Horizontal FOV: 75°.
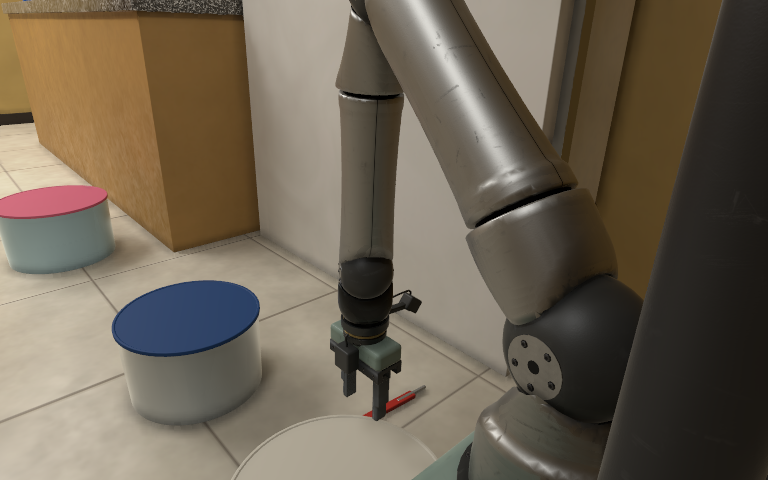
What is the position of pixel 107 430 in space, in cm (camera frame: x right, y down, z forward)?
(-60.5, 41.7, 108.8)

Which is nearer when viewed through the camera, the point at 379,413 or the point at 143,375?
the point at 379,413

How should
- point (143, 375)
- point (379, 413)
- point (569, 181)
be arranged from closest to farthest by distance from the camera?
point (569, 181) → point (379, 413) → point (143, 375)

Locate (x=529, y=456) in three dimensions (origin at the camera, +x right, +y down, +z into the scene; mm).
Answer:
(109, 162, 373)

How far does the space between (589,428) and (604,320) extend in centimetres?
8.2

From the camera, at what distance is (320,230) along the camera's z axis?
1.77 meters

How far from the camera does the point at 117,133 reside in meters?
2.11

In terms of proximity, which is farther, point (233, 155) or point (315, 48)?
point (233, 155)

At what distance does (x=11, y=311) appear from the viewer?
1522mm

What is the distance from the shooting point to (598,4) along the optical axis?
104.1 cm

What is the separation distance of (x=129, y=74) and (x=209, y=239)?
2.212 ft

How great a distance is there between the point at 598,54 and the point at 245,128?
4.453 ft

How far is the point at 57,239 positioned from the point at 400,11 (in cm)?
173.6

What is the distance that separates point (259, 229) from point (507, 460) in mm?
1917

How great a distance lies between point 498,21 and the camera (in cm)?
105.4

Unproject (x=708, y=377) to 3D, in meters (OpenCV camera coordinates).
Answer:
(0.103, 0.044, 0.158)

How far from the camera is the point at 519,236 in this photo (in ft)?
1.19

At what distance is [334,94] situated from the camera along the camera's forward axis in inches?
59.89

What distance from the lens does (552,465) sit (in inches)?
14.35

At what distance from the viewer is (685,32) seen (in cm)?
112.5

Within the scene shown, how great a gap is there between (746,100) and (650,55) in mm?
1252

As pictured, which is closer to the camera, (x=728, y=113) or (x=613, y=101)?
(x=728, y=113)

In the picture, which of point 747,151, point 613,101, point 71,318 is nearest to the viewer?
point 747,151
